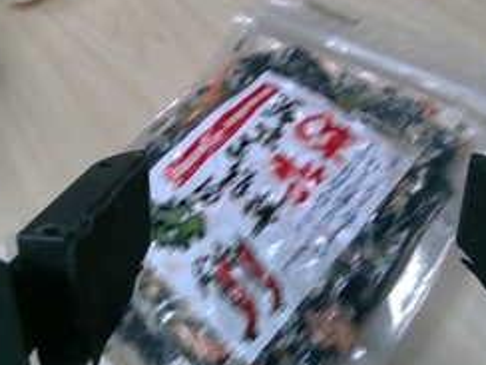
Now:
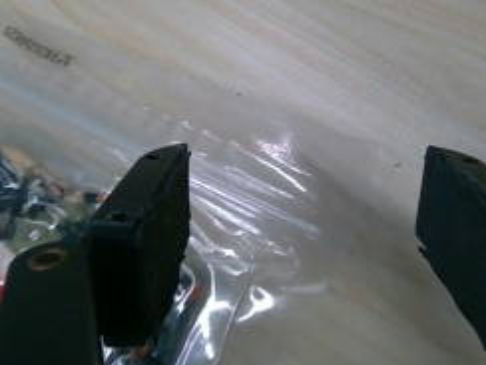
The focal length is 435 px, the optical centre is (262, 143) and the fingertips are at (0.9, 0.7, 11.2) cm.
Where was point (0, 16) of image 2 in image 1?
out of view
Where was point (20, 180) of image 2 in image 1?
[335, 75]
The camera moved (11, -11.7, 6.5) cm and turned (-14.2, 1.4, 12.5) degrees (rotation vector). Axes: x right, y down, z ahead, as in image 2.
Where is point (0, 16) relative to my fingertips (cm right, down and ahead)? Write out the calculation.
Same point in image 1: out of view, so can't triangulate
Depth by eye ~ 19.9 cm
Right of the camera = (x - centre x) * depth / focal length = (0 - 262) * 19.9 / 435 = -12.0 cm
Down from the camera = (y - centre y) * depth / focal length = (16 - 143) * 19.9 / 435 = -5.8 cm
From the fingertips = (right, down, depth) - fingertips = (-12.0, -5.8, 19.9) - (0.9, 0.7, 11.2) = (-12.9, -6.5, 8.7) cm
Between the fingers? no
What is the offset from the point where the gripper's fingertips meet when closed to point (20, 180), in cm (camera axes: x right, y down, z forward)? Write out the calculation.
Same point in image 1: (335, 75)
Lens distortion: small
With the camera's turn undone = (335, 75) rotated by (14.2, -1.4, -12.5) degrees = (299, -56)
Parallax in x = 299 - 20 = 279 px
Pixels from centre = 299 - 262 = 37 px
Depth = (focal length * move right - pixels from centre * move ahead) / parallax = (435 * 11 - 37 * 6.5) / 279 = (4785 - 240.5) / 279 = 4544.5 / 279 = 16.3 cm
Right of the camera = (x - centre x) * depth / focal length = (20 - 262) * 16.3 / 435 = -9.1 cm
Down from the camera = (y - centre y) * depth / focal length = (180 - 143) * 16.3 / 435 = 1.4 cm
From the fingertips = (right, down, depth) - fingertips = (-9.1, 1.4, 16.3) - (0.9, 0.7, 11.2) = (-10.0, 0.7, 5.1) cm
Between the fingers? no
